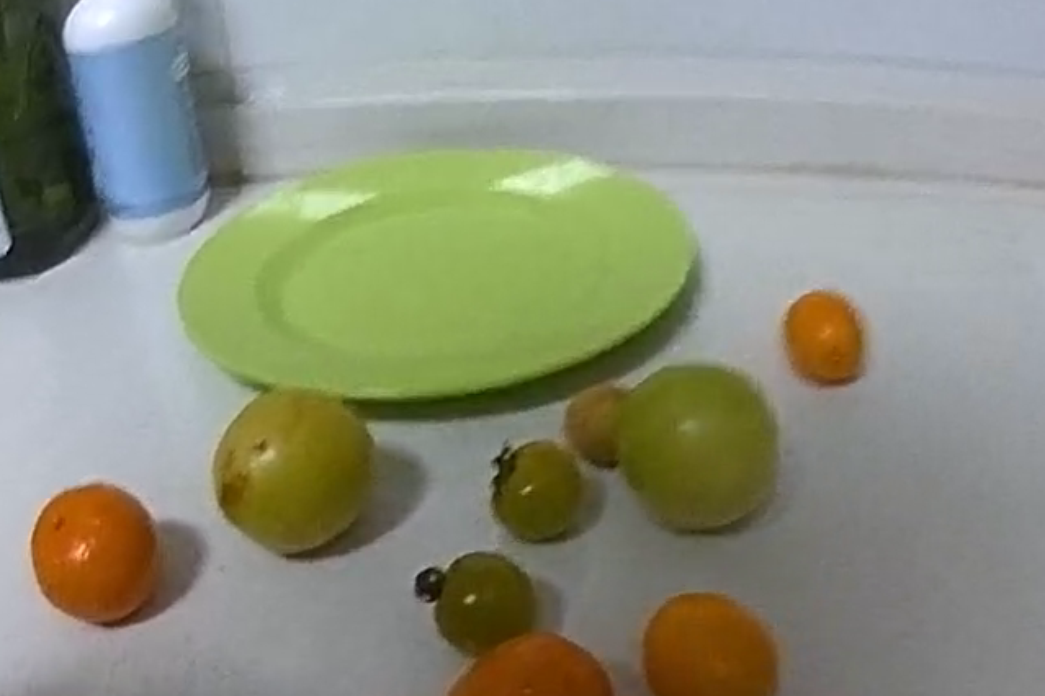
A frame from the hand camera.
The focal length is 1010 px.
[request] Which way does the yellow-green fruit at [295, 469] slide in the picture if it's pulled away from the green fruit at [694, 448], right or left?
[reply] left
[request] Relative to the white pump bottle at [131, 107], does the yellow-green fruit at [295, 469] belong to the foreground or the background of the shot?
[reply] the foreground
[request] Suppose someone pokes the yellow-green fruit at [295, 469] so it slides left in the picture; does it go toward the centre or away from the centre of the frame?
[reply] away from the centre
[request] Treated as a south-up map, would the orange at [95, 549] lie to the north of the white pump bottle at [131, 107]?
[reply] yes
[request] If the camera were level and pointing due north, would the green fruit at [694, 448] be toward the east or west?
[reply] east
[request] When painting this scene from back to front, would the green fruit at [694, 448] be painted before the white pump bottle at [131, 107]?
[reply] no
